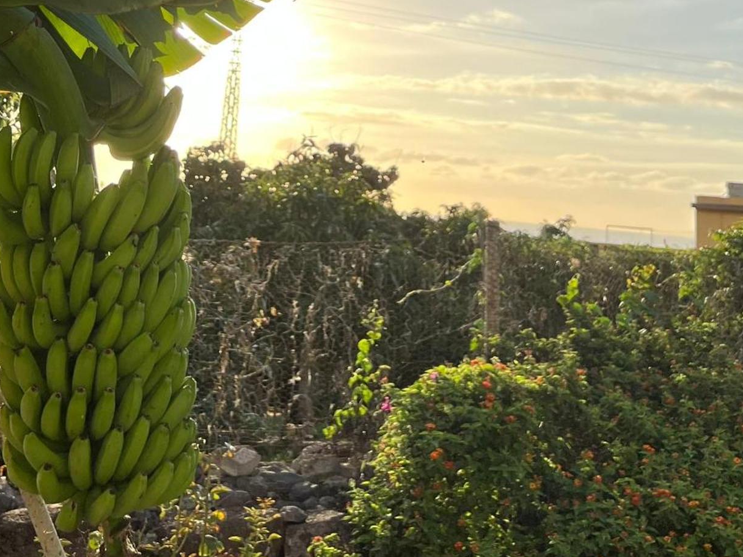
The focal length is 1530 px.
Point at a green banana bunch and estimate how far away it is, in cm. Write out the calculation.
Position in the image: (90, 314)
Edge pixels: (108, 523), (134, 58)
Apparent span = sqrt((134 - 108)^2 + (523 - 58)^2) = 466 px
True span: about 84.3 cm
Distance from the camera = focal length * true span / apparent span = 1530 * 84.3 / 466 = 276.8 cm
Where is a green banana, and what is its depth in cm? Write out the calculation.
Position in the image: (145, 130)
Edge pixels: (112, 154), (181, 103)
Apparent span = sqrt((181 - 112)^2 + (154 - 103)^2) = 86 px
True span: about 16.4 cm
Distance from the camera = focal length * true span / apparent span = 1530 * 16.4 / 86 = 291.8 cm
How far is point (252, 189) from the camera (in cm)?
711.3
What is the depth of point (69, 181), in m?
2.742
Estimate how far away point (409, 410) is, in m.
4.382
